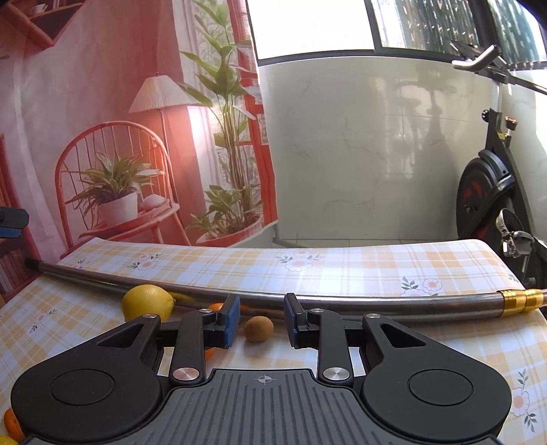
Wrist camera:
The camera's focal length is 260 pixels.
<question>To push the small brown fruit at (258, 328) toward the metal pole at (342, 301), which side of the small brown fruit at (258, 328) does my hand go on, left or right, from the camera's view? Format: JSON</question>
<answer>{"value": "left"}</answer>
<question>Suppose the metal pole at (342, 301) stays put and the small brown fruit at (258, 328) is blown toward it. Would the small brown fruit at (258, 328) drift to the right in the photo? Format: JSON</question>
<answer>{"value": "yes"}</answer>
